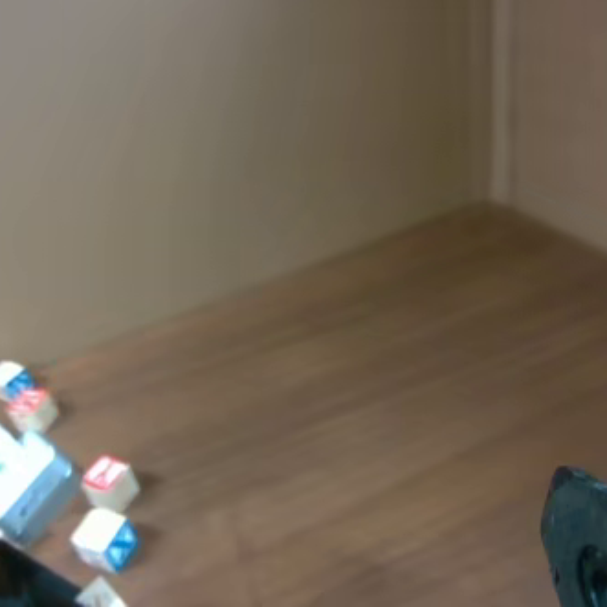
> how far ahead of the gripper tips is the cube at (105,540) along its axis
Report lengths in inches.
approximately 9.3 in
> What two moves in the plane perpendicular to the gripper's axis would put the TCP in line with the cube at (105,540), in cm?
left 11.1 cm and down 28.0 cm
